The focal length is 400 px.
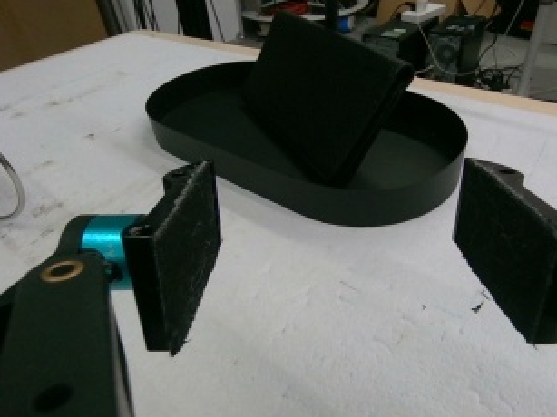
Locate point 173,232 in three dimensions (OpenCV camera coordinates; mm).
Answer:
(-22, 5, 84)

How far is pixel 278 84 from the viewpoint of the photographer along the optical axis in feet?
1.16

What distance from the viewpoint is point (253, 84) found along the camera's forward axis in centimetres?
39.0

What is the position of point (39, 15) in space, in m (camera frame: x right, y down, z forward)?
(-1.007, -0.817, 1.729)

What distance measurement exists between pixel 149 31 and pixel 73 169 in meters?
0.47

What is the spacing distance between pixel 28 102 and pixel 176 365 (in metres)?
0.44

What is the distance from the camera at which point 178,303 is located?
0.282 feet

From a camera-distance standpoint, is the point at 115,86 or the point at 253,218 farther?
the point at 115,86

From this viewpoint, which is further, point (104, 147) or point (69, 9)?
point (69, 9)

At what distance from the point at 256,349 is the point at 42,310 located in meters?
0.14

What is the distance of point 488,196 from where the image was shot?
0.09m

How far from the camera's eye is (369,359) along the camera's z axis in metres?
0.18

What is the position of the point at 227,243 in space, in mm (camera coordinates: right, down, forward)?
(-32, 22, 254)

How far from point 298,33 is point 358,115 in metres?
0.12

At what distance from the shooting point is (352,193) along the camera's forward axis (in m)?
0.24

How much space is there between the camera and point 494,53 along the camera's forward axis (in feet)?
6.92

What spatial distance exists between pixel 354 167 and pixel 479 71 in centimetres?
185.1

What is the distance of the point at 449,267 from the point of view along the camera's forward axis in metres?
0.22

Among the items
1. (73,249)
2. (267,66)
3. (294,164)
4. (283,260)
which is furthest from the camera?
(267,66)

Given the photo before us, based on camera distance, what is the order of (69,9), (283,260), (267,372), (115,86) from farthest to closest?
(69,9) > (115,86) > (283,260) > (267,372)

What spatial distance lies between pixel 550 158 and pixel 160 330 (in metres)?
0.32

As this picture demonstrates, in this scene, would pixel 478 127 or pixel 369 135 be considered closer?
pixel 369 135

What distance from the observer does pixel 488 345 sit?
0.587 feet
